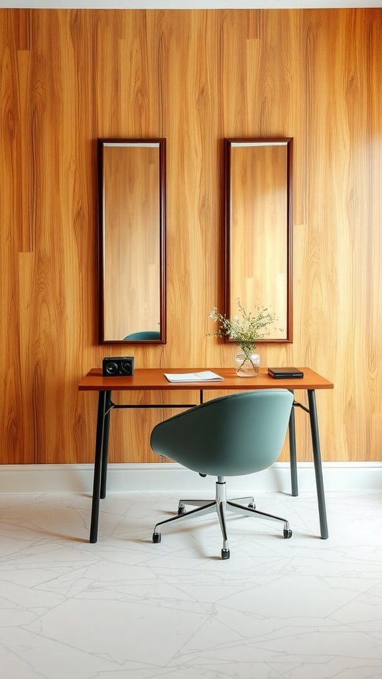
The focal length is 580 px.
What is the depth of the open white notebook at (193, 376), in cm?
291.2
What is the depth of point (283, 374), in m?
2.861
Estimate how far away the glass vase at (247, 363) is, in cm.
303.1
